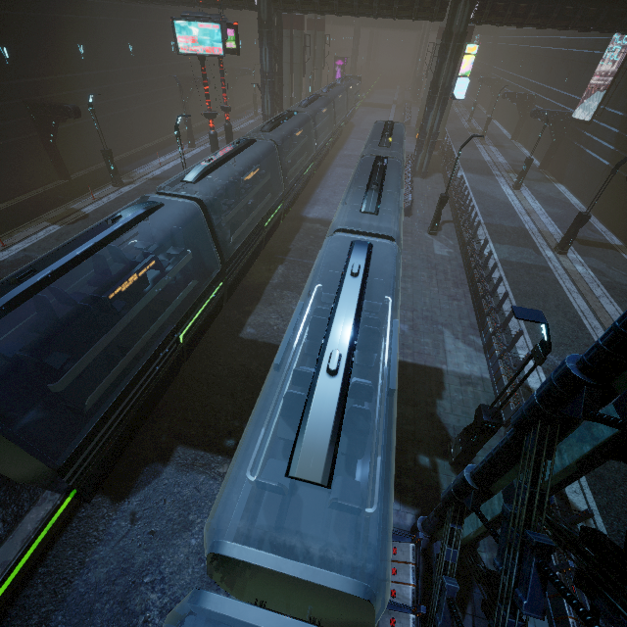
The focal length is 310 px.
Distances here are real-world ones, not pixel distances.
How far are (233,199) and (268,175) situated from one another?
3.66 meters

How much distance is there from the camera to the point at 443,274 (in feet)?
54.5

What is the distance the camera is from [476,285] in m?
15.0

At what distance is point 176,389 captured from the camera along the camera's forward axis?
468 inches

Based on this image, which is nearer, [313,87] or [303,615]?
[303,615]

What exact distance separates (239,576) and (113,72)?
3550 centimetres

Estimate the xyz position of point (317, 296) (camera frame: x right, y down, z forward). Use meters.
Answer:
(0.15, -0.60, 10.99)

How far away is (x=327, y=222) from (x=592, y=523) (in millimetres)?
19940

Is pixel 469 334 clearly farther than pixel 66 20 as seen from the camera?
No

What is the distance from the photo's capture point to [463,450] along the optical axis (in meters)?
8.58

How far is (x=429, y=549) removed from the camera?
25.2 ft

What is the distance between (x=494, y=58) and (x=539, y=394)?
7923cm

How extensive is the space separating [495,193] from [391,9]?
1521cm

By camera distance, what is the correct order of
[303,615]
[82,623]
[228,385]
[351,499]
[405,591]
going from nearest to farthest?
[351,499] → [303,615] → [405,591] → [82,623] → [228,385]

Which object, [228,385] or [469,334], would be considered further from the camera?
[469,334]

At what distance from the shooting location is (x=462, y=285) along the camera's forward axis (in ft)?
52.4

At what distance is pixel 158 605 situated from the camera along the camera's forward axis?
7.48m

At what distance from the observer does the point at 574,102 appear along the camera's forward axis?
28.8 metres

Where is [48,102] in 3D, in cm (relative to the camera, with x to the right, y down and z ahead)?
(-1685, -1343, 1994)

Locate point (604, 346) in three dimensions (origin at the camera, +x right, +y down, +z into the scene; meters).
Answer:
(2.90, 0.33, 3.12)

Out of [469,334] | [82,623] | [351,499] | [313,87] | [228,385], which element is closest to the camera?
[351,499]

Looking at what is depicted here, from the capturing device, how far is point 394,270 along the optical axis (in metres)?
9.65

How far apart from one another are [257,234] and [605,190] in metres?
25.8
